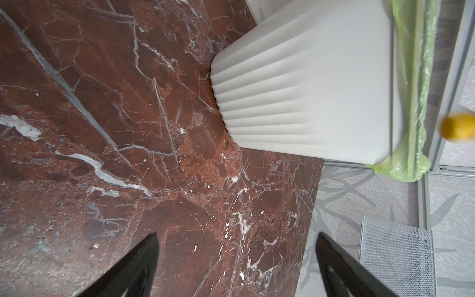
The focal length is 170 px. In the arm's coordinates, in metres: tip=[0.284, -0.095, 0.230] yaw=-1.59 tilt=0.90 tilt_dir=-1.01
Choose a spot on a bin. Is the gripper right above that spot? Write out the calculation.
Bin: at (308, 89)
Spot straight below the gripper: (125, 183)
Error right in the image ≈ 0.147 m
Error up in the image ≈ 0.116 m
Image right, in the arm's axes = (cos(yaw), sin(yaw)) = (cos(-1.59), sin(-1.59)) = (-0.019, -1.000)
Image up, in the arm's axes = (-sin(yaw), cos(yaw)) = (1.000, -0.019)
Move = error right · image right + error up · image up = 0.147 · (-0.019, -1.000) + 0.116 · (1.000, -0.019) = (0.113, -0.149) m
Goal = tip + move = (0.284, -0.095) + (0.113, -0.149) = (0.397, -0.244) m
Length of the move = √(0.113² + (-0.149)²) = 0.187 m
Lined up (within 0.02 m)? 0.187 ≥ 0.02, so no
